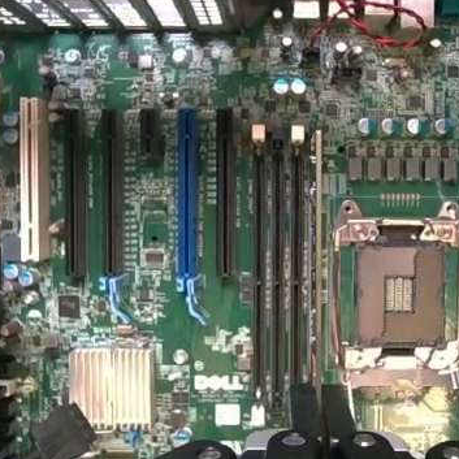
Would you say the heatsink is narrower than 0.03 m? Write 1 for yes and 0 for no.
Answer: 0
To place the heatsink at the horizontal centre of the image, should we move it left or right?
Answer: right
